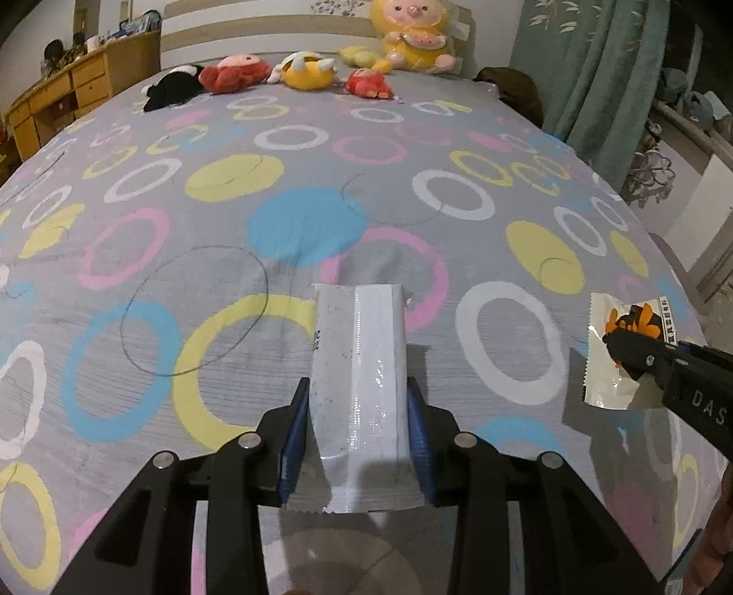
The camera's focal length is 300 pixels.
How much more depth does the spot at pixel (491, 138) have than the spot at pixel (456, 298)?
roughly 12.3 inches
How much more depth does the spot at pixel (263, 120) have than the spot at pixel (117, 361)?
roughly 10.7 inches
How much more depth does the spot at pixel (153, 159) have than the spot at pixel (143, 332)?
roughly 5.9 inches
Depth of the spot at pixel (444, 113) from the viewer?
roughly 23.4 inches
